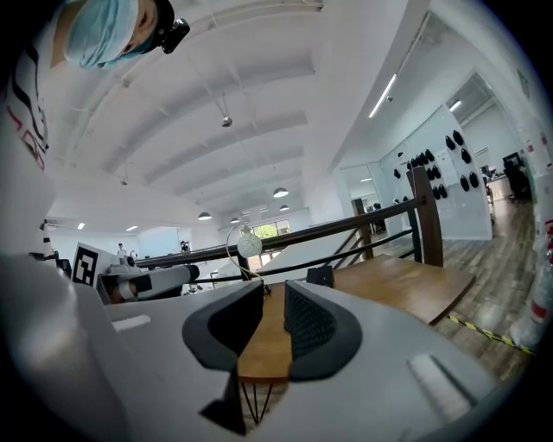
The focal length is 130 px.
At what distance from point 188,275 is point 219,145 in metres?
4.231

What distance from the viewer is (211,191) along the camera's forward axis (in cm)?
552.0

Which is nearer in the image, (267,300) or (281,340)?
(281,340)

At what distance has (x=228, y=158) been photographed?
13.109 ft

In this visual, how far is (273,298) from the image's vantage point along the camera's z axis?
0.634 meters

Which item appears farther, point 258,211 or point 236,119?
point 258,211

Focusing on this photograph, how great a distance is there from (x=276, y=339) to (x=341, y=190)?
3.752 meters

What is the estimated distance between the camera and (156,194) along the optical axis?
442.5 cm

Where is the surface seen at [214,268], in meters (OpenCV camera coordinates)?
(-3.393, 2.891, 6.895)

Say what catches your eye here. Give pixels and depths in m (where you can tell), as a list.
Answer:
- phone (320, 277): 0.559 m
- tabletop (406, 289)

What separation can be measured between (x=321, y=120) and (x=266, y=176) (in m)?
3.517

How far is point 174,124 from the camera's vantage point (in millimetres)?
2243

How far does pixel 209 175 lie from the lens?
180.56 inches

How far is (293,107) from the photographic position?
264.3cm

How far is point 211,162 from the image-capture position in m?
3.980

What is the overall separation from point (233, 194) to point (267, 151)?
2814mm

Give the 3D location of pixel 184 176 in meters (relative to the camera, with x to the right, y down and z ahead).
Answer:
(-3.300, -1.566, 4.177)
